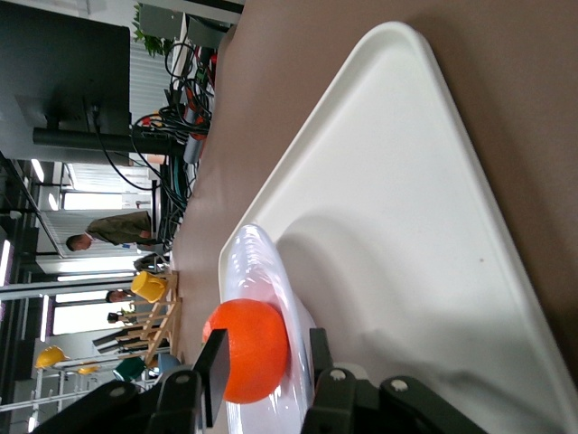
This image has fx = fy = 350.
Question: what's the side-to-side gap from the fingers to the orange
Tell me briefly.
Answer: My estimate is 0.9cm to the left.

Question: Distance the end effector must still advance to draw even with the orange? Tell me briefly.
Answer: Looks like 4.0cm.

